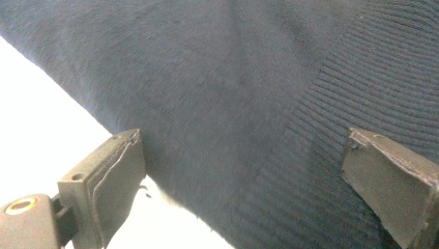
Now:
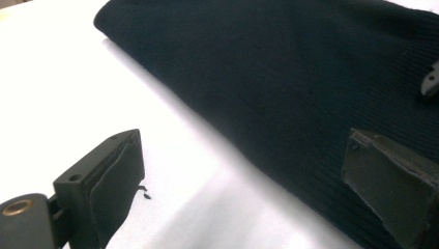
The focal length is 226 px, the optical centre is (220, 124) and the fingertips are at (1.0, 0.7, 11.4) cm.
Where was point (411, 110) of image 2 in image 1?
[376, 88]
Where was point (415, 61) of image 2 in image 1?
[374, 25]
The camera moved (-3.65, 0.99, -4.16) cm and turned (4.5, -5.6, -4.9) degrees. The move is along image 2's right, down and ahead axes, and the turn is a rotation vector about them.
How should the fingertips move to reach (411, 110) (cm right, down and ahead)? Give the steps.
Match in image 1: (376, 88)
Lens distortion: small
Without the rotation = (376, 88) rotated by (-4.5, 5.6, 4.9) degrees = (412, 119)
Disparity in y = 119 - 110 = 9 px, too small to triangulate
Depth: about 16.8 cm
Right of the camera: about 14.4 cm
Down from the camera: about -1.1 cm
Offset = (right, down, depth) - fingertips = (14.4, -1.1, 16.8) - (1.0, 0.7, 11.4) = (13.4, -1.8, 5.4) cm
Would closing now pinch that exact spot? no
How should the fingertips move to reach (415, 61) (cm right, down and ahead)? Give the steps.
Match in image 1: (374, 25)
Lens distortion: small
Without the rotation = (374, 25) rotated by (-4.5, 5.6, 4.9) degrees = (411, 54)
Disparity in y = 54 - 61 = -7 px, too small to triangulate
Depth: about 19.1 cm
Right of the camera: about 16.8 cm
Down from the camera: about -5.4 cm
Offset = (right, down, depth) - fingertips = (16.8, -5.4, 19.1) - (1.0, 0.7, 11.4) = (15.8, -6.1, 7.7) cm
Would closing now pinch that exact spot? no
